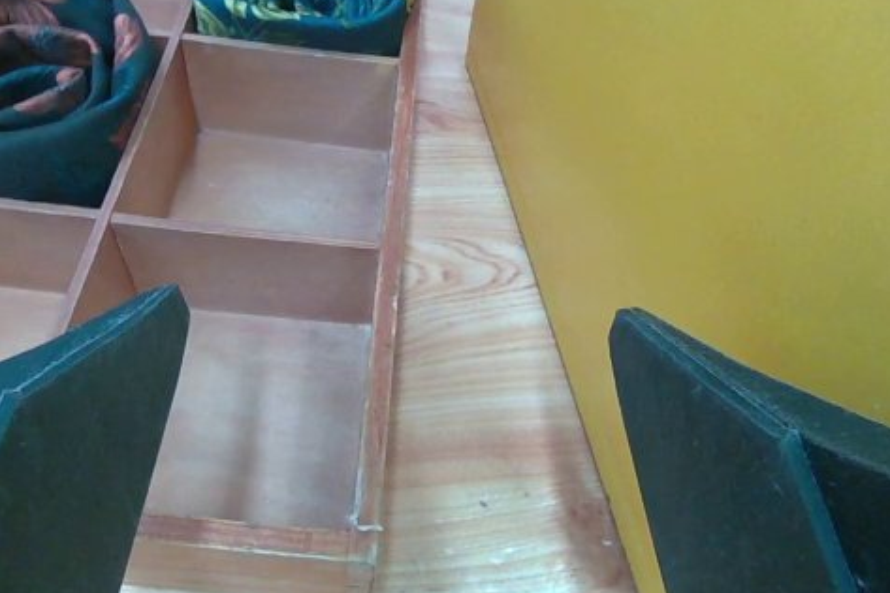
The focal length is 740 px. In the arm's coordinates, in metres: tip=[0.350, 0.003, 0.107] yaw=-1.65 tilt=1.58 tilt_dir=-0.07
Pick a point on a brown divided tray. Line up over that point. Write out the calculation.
Brown divided tray: pixel (258, 196)
Going straight down, the gripper lands at: (386, 420)
Error right in the image ≈ -0.052 m
Error up in the image ≈ 0.109 m
Image right, in the arm's axes = (cos(yaw), sin(yaw)) = (cos(-1.65), sin(-1.65)) = (-0.079, -0.997)
Image up, in the arm's axes = (-sin(yaw), cos(yaw)) = (0.997, -0.079)
Move = error right * image right + error up * image up = -0.052 * (-0.079, -0.997) + 0.109 * (0.997, -0.079) = (0.113, 0.043) m
Target = tip + move = (0.350, 0.003) + (0.113, 0.043) = (0.463, 0.046) m
Distance to move = sqrt(0.113^2 + 0.043^2) = 0.121 m
Lined up already (within 0.02 m)? 0.121 >= 0.02, so no
